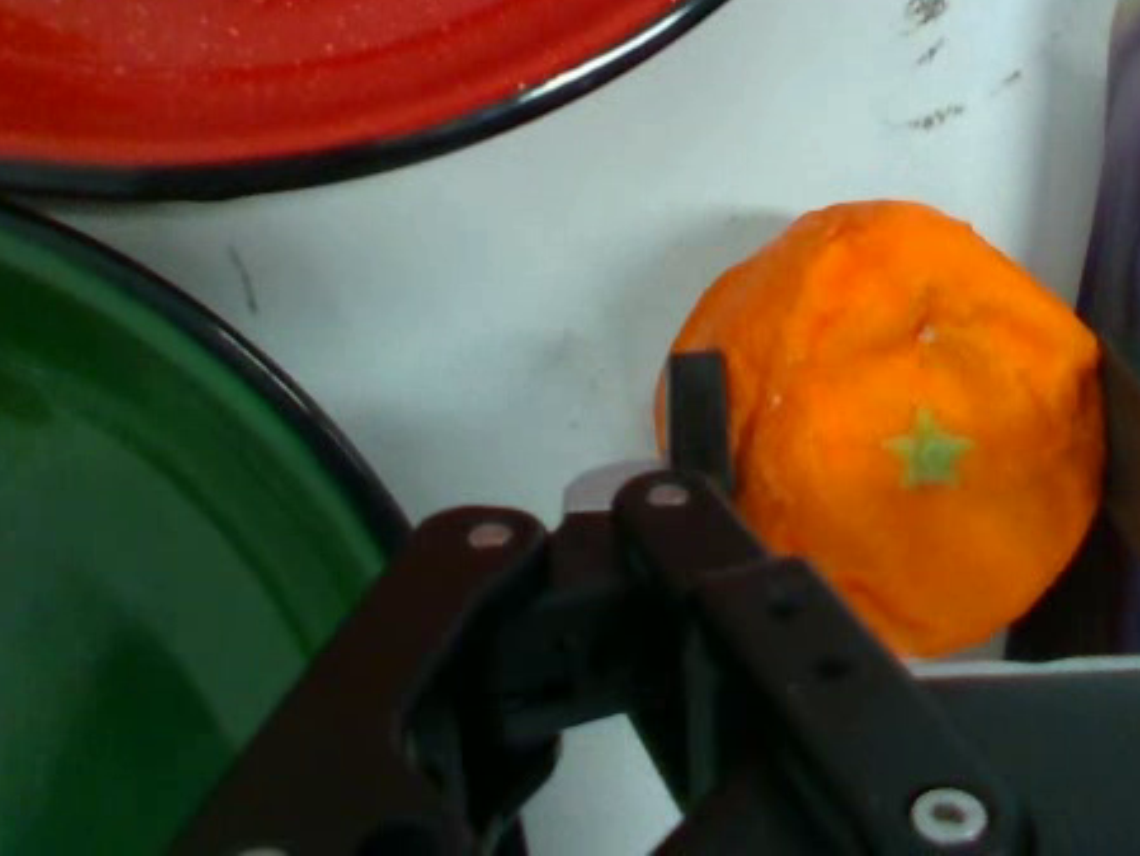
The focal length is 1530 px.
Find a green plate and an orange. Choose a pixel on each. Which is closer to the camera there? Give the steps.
Green plate: at (115, 532), depth ≈ 22.0 cm
Orange: at (910, 384), depth ≈ 18.5 cm
Compare the depths: 18.5 < 22.0
Closer to the camera: orange
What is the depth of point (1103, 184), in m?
0.24
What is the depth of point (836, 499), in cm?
18.1
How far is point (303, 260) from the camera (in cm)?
23.6
